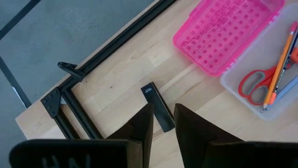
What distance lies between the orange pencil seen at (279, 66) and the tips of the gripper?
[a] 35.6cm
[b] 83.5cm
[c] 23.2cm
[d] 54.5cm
[a] 35.6cm

